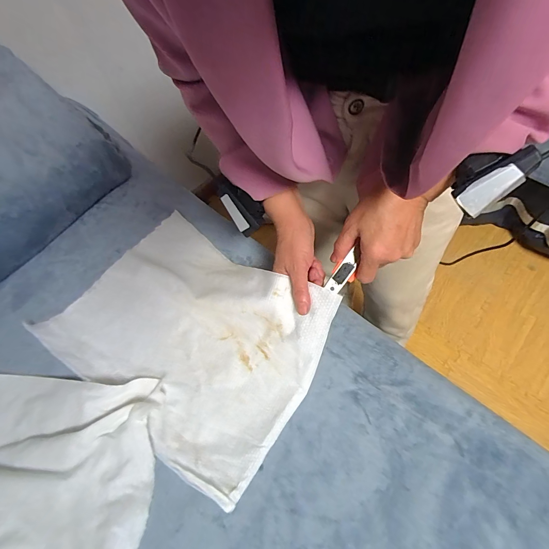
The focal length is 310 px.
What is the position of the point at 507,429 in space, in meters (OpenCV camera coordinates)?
(0.289, 0.192, 0.390)

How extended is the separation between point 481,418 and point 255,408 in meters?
0.287

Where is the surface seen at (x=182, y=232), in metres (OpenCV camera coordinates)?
(-0.165, -0.075, 0.563)

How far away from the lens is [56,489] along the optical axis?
0.377 metres

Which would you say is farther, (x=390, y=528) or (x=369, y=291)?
(x=369, y=291)

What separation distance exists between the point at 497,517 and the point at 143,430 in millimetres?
416

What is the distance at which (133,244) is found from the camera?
55.7cm

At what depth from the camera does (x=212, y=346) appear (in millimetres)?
463

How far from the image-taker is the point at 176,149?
120.2 centimetres

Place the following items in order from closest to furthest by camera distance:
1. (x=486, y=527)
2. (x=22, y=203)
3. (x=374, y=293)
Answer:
1. (x=486, y=527)
2. (x=22, y=203)
3. (x=374, y=293)

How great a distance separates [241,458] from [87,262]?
404mm

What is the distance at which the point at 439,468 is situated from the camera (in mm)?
368

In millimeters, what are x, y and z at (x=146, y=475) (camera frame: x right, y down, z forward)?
(-157, 248, 387)

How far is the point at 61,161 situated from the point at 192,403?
0.462 m

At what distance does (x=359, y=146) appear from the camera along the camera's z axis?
1.244 feet

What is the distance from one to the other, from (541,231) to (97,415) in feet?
4.355

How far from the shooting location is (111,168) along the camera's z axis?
22.98 inches

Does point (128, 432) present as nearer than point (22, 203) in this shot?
Yes

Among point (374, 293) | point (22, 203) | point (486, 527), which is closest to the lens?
point (486, 527)

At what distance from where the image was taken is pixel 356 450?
0.390 metres

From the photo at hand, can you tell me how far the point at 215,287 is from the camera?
1.542 ft

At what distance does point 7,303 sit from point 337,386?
536 millimetres

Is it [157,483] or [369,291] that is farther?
[369,291]
